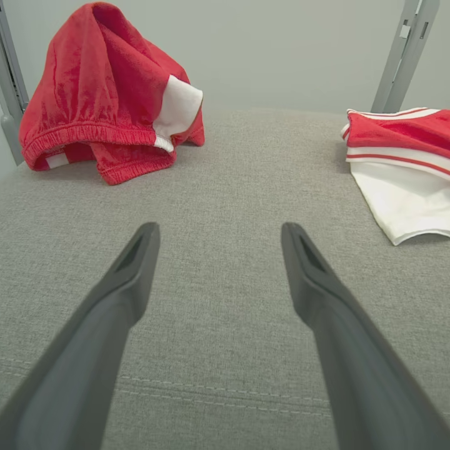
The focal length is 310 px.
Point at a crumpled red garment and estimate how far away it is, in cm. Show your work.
Position in the image: (104, 94)
Opposite edges: (40, 80), (202, 111)
Span in pixels = sqrt((202 - 40)^2 + (111 - 80)^2) = 165 px
Physical span: about 15.3 cm
Depth = focal length * physical span / span in pixels = 310 * 15.3 / 165 = 28.7 cm
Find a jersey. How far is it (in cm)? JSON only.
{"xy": [436, 144], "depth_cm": 28.9}
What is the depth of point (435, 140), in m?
0.291
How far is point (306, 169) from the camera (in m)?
0.338
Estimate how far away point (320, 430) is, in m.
0.182
